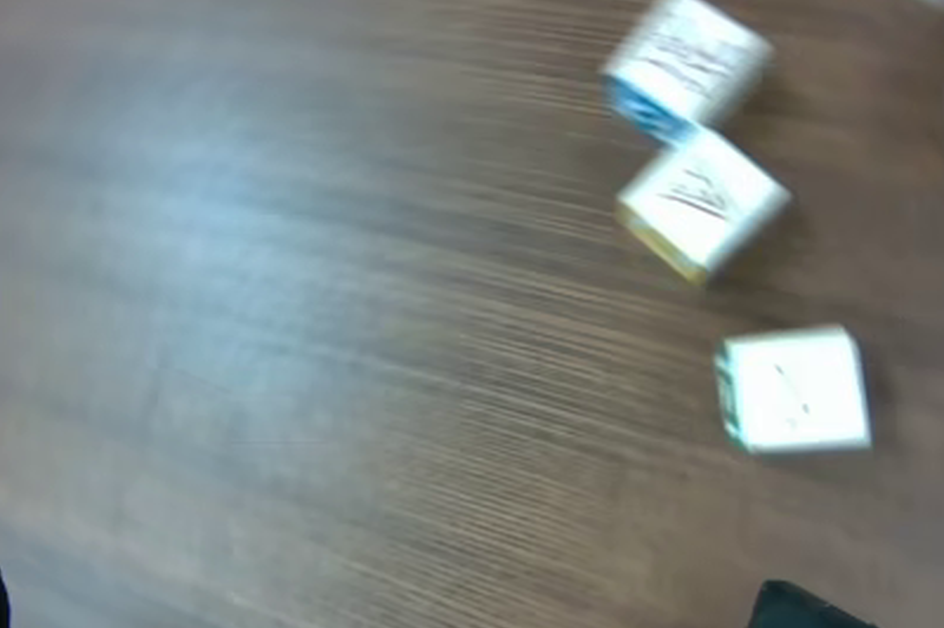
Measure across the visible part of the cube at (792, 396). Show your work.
Real span ≈ 3.2 cm
Edges: (785, 331), (798, 448)
Span in the image = √((798 − 785)² + (448 − 331)²) = 118 px
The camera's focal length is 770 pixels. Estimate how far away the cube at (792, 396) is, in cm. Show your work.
Depth = focal length × real span ÷ span in the image = 770 × 3.2 ÷ 118 = 20.9 cm
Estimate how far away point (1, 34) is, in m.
0.331
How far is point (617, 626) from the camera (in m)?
0.240
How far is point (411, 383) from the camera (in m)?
0.266
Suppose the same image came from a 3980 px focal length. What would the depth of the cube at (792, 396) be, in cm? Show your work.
Depth = focal length × real span ÷ span in the image = 3980 × 3.2 ÷ 118 = 107.9 cm
